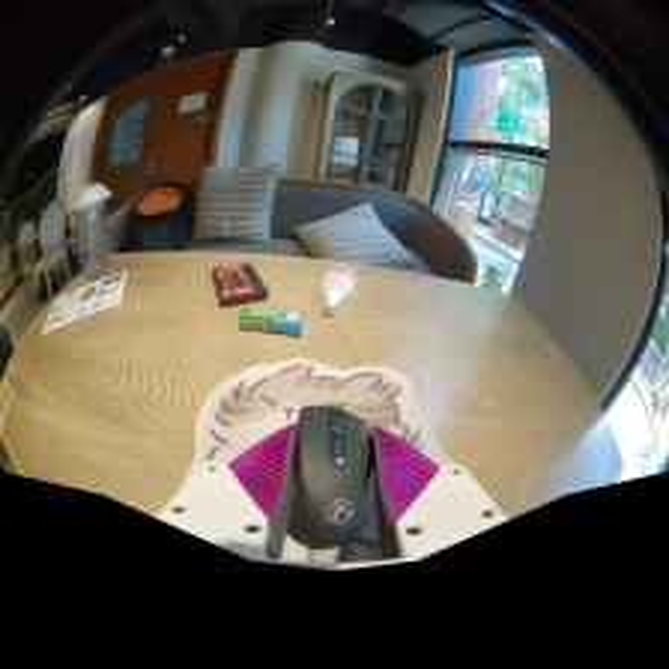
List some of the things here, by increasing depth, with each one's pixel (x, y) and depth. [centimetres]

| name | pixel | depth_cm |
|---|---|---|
| beige mouse pad | [252, 404] | 24.4 |
| green and blue box | [291, 324] | 33.6 |
| black and red box | [234, 285] | 39.9 |
| clear plastic bottle | [338, 282] | 43.8 |
| black and orange bag | [159, 216] | 94.1 |
| striped pillow | [231, 201] | 111.9 |
| striped pillow | [356, 234] | 117.8 |
| grey sofa | [434, 246] | 124.9 |

